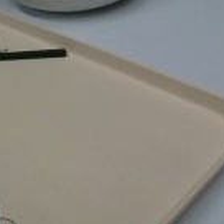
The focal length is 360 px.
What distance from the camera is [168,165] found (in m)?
0.23

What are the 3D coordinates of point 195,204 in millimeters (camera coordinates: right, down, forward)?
(49, 54, 203)

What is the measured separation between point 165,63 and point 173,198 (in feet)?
0.52

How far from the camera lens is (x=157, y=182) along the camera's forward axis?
215 millimetres

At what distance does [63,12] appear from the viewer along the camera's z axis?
0.43 meters

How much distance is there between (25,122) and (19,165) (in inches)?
1.72

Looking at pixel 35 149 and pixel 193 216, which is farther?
pixel 35 149

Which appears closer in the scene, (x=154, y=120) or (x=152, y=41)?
(x=154, y=120)

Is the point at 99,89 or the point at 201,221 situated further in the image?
the point at 99,89

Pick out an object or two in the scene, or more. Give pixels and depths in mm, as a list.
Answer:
- beige tray (115, 134): 253 mm

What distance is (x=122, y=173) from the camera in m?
0.22

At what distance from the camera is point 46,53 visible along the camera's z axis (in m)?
0.34

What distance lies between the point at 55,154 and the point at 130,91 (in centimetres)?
8.6

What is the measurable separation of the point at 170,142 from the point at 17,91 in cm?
13.8

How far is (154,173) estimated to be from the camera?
0.22 meters

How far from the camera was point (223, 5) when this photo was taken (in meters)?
0.42

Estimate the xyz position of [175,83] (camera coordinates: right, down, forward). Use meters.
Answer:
(0.051, -0.023, 0.284)

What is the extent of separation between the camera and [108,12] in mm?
427
